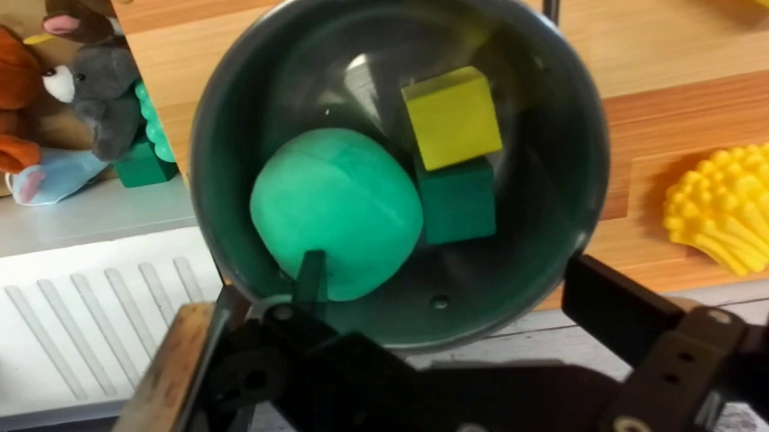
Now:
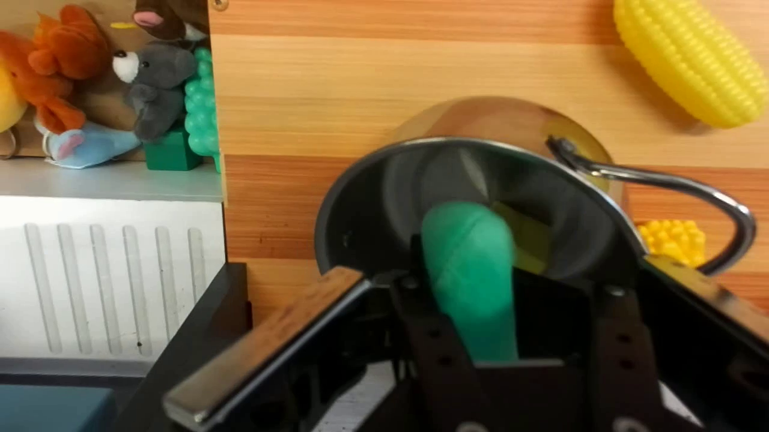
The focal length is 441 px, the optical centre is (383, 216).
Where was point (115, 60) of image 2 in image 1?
[45, 80]
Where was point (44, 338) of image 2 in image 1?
[65, 388]
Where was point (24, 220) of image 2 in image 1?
[3, 284]
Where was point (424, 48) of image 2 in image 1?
out of view
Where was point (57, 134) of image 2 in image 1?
[16, 173]
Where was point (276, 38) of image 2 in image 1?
[203, 21]
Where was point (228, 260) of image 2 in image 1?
[225, 283]
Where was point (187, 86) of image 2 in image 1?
[137, 90]
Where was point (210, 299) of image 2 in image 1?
hidden
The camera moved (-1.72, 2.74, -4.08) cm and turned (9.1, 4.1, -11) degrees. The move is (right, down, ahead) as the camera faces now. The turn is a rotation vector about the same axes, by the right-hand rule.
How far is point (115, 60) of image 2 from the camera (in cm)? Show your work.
In image 1: (45, 80)
Lens distortion: small
Corrected for the turn = (45, 80) rotated by (-9.1, -4.1, 11) degrees = (37, 83)
Disparity in x = 37 − 115 = -78 px
Pixels from centre = 37 − 383 = -346 px
Depth = (focal length × move right − pixels from centre × move ahead) / disparity = (441 × (-1.72) − (-346) × (-4.08)) / (-78) = (-758.52 − 1411.68) / (-78) = -2170.2 / (-78) = 27.8 cm
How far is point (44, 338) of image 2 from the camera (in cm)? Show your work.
In image 1: (65, 388)
Lens distortion: small
Corrected for the turn = (65, 388) rotated by (-9.1, -4.1, 11) degrees = (-49, 410)
Disparity in x = -49 − 44 = -93 px
Pixels from centre = -49 − 383 = -432 px
Depth = (focal length × move right − pixels from centre × move ahead) / disparity = (441 × (-1.72) − (-432) × (-4.08)) / (-93) = (-758.52 − 1762.56) / (-93) = -2521.08 / (-93) = 27.1 cm
